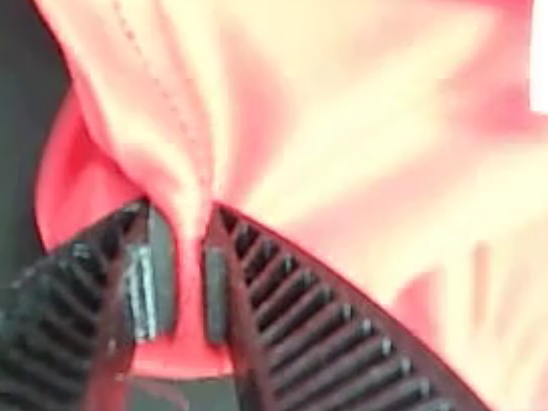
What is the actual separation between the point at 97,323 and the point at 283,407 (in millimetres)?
24

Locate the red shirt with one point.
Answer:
[448, 154]

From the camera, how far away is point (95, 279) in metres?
0.115

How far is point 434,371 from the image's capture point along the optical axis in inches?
3.91

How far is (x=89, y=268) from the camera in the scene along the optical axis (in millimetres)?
116

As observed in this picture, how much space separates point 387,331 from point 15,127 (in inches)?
4.21

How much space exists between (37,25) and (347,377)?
102mm

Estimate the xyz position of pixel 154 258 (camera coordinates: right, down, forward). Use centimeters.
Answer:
(-1.6, 0.7, 12.5)

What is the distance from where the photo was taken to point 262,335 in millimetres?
108

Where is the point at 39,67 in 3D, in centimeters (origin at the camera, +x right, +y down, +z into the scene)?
(-4.6, -2.7, 17.6)

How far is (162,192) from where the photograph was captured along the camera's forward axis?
0.136 meters

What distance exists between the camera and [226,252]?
0.124 meters

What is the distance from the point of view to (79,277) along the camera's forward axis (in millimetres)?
112

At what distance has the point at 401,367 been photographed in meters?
0.100
